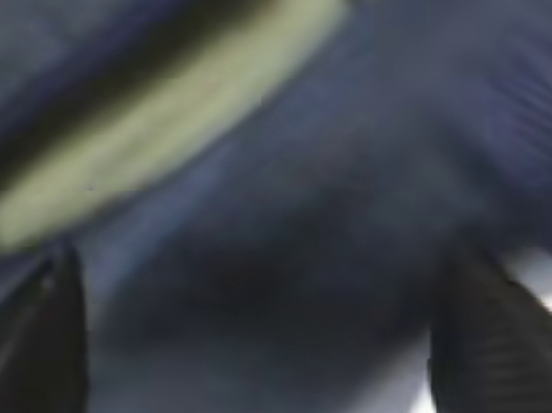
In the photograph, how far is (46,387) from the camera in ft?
0.335

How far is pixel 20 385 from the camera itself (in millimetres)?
93

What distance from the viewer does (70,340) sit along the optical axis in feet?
0.367

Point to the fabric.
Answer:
(265,270)

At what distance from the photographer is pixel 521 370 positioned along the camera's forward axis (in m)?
0.092

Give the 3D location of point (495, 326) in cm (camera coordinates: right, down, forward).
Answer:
(2.5, 1.3, 9.9)

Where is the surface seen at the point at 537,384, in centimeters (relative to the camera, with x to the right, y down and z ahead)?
(2.6, 1.8, 8.8)

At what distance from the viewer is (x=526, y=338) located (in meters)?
0.094

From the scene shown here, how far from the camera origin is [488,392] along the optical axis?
0.100m

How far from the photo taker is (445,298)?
11.5 centimetres

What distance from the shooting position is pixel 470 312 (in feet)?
0.344
